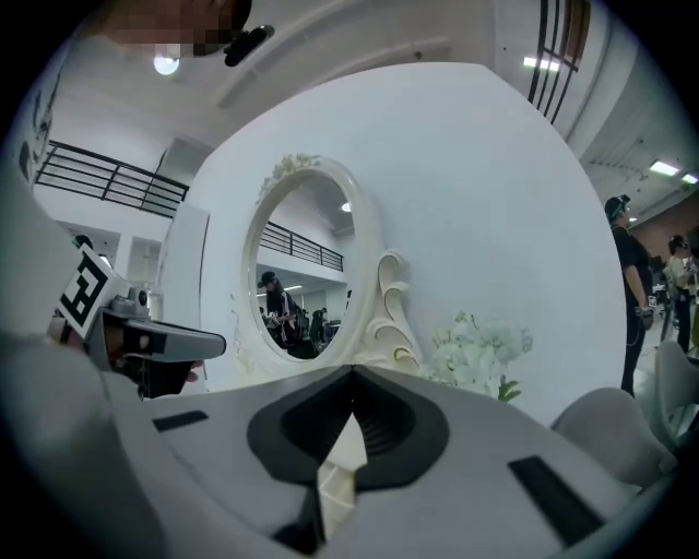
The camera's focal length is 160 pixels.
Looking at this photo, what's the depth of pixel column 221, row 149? 127.4 cm
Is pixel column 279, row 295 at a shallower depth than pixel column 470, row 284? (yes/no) no
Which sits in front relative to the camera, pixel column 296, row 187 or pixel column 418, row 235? pixel column 418, row 235
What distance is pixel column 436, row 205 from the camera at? 31.0 cm
